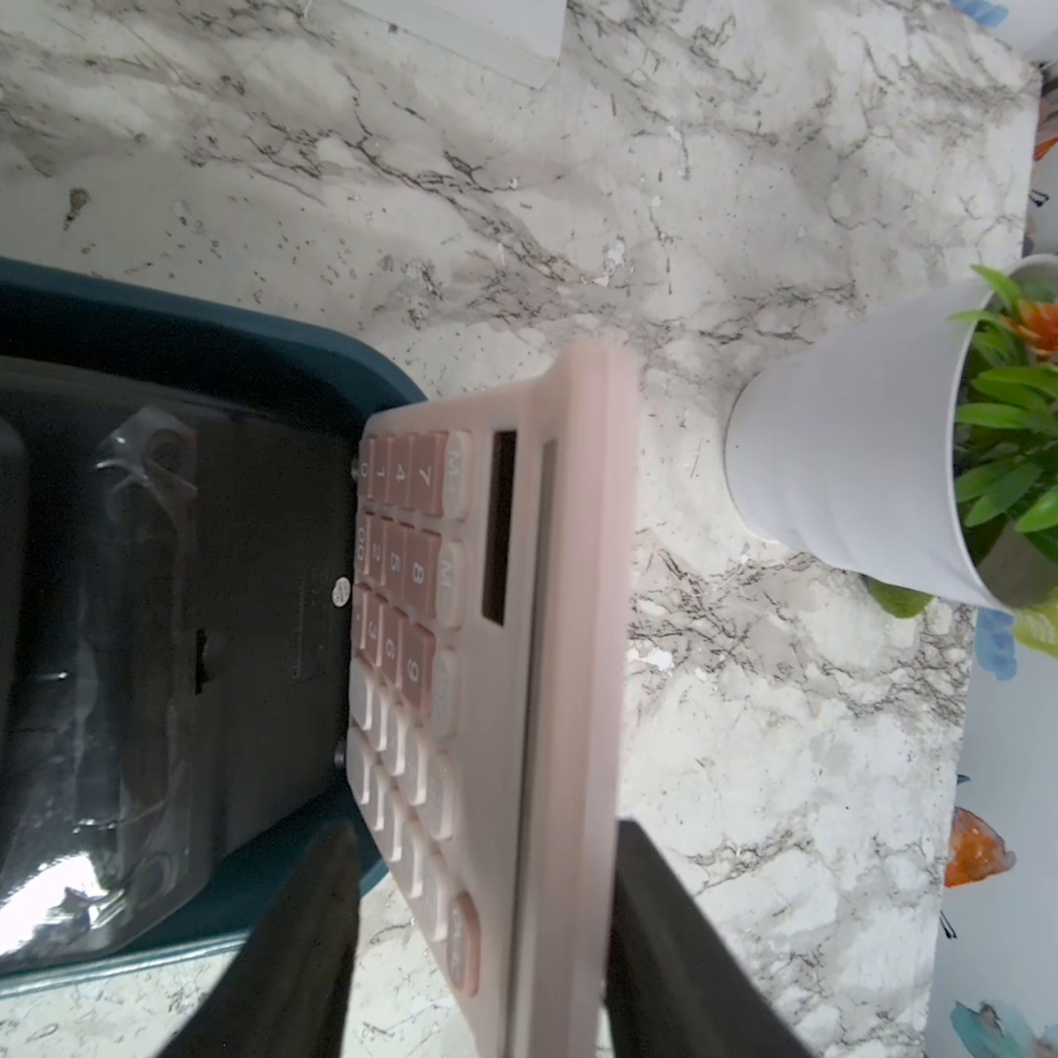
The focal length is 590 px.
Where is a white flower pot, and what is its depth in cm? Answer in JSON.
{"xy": [838, 438], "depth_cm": 24.7}
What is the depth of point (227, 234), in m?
0.215
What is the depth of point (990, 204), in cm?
40.4
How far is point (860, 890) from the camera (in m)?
0.386
